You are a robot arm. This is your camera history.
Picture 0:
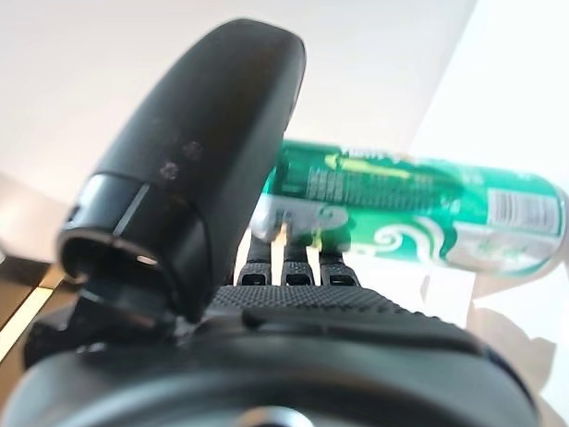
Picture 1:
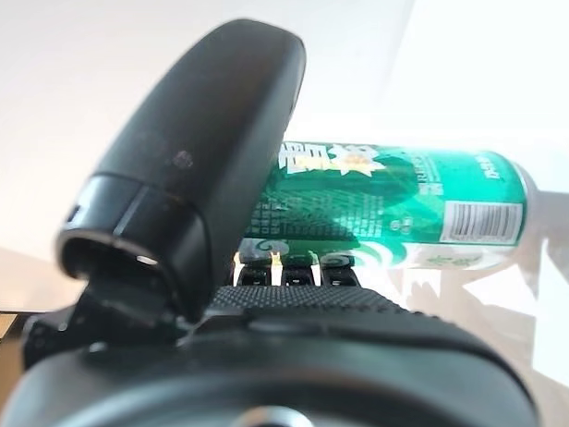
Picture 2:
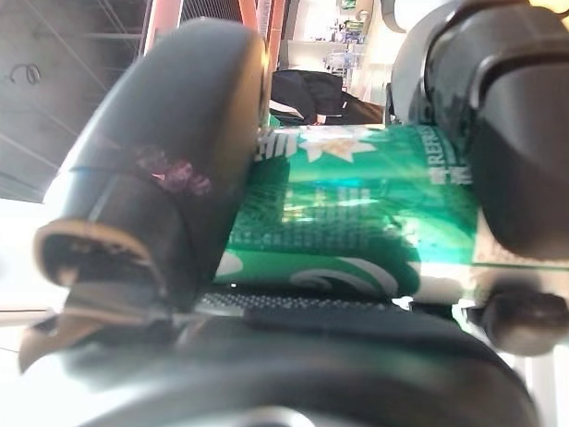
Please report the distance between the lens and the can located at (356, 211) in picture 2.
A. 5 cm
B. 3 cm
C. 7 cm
C.
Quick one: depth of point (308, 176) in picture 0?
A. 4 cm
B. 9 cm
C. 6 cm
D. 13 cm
D.
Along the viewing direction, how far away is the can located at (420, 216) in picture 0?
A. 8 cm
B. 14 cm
B.
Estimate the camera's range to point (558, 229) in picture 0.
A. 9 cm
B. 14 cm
B.
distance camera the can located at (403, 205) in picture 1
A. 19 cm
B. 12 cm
B.
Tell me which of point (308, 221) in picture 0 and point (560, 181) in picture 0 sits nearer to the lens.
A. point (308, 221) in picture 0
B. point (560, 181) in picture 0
A.
